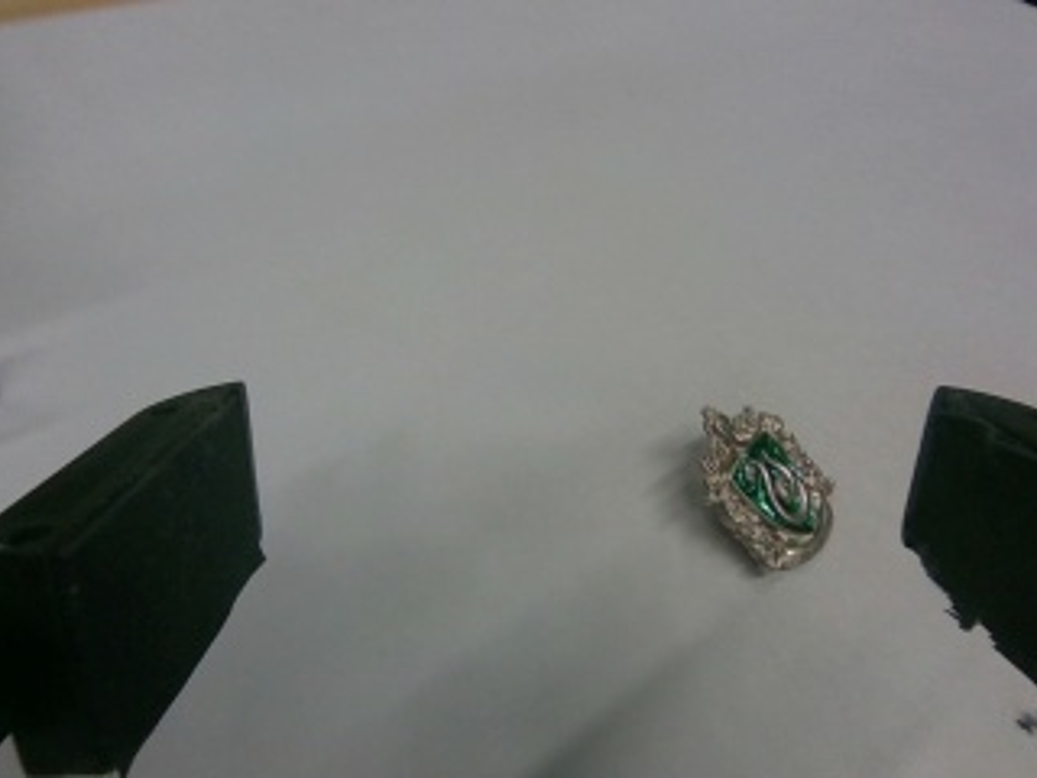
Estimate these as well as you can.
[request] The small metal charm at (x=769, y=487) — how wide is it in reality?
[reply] 3.8 cm
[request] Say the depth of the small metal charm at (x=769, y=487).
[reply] 15.5 cm
